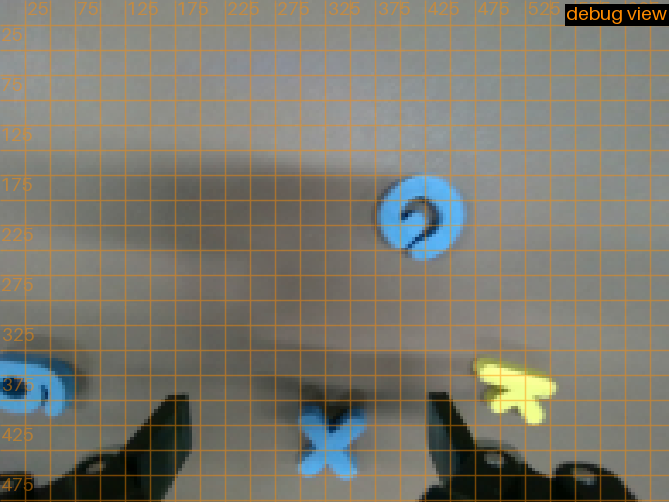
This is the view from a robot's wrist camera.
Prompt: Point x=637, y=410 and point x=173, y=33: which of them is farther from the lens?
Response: Point x=637, y=410, by depth.

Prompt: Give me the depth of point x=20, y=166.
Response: 15.5 centimeters from the camera.

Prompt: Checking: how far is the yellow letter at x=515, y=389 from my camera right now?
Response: Around 16.6 centimeters.

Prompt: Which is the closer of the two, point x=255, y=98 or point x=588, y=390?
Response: The nearer one is point x=255, y=98.

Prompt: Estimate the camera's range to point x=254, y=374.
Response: About 17.3 centimeters from the camera.

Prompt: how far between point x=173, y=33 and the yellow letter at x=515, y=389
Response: I get 19.2 centimeters.

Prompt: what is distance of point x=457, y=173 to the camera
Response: It's roughly 15.6 centimeters from the lens.

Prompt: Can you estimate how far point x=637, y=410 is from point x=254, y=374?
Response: They're about 16.9 centimeters apart.

